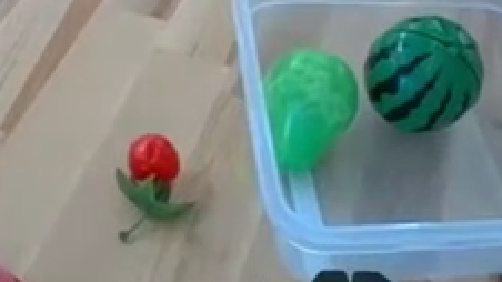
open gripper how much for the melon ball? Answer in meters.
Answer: 0.060
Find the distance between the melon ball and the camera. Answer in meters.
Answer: 0.357
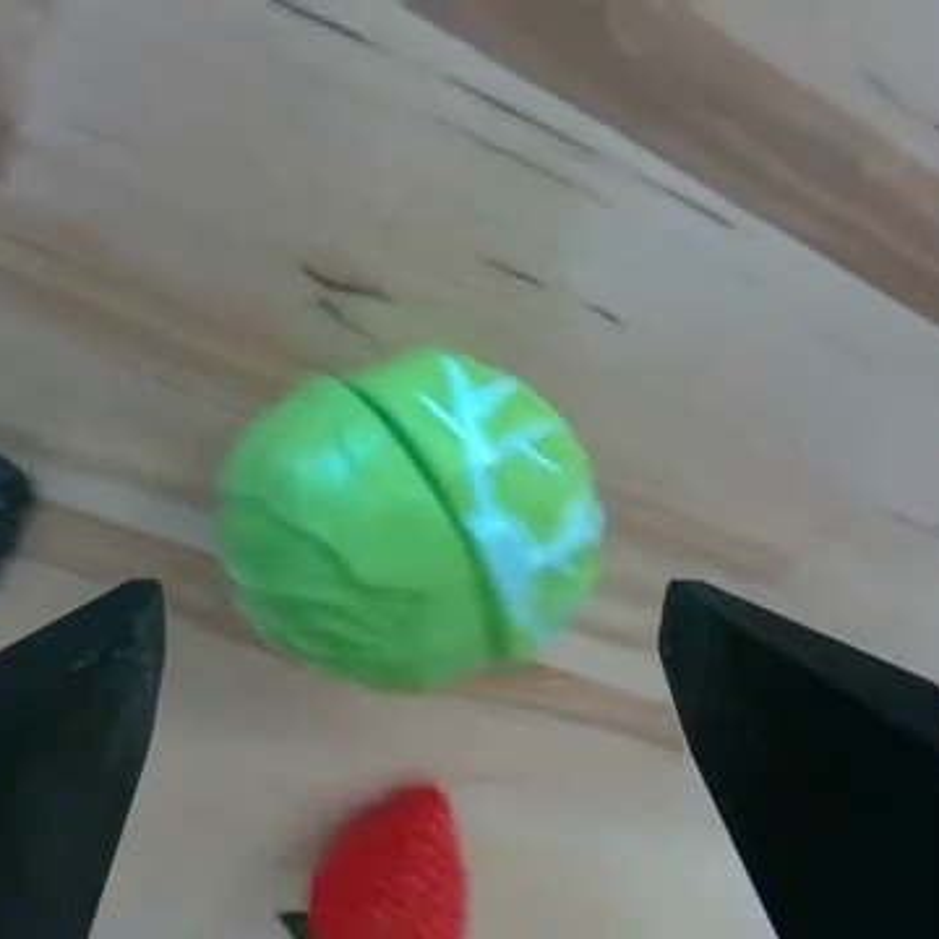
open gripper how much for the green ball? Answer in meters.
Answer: 0.051
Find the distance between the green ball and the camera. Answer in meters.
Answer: 0.101
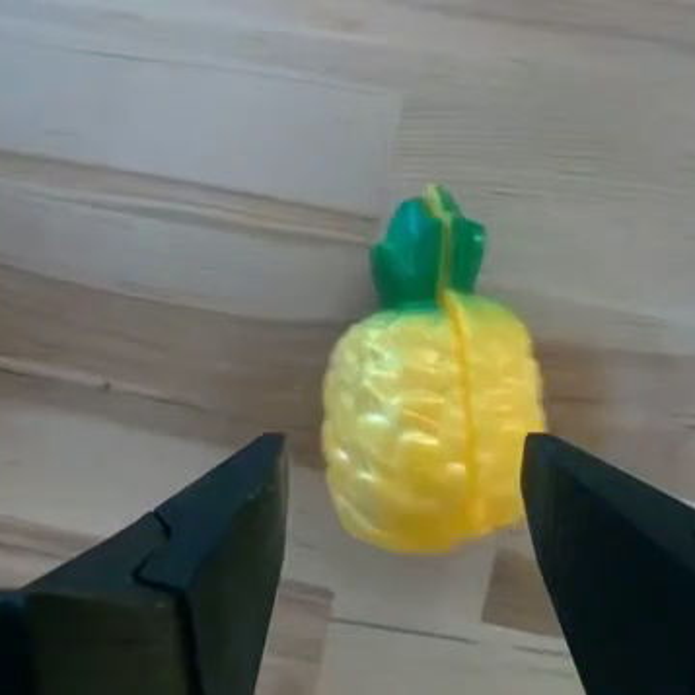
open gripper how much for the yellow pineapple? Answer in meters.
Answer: 0.045
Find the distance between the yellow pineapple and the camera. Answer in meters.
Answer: 0.121
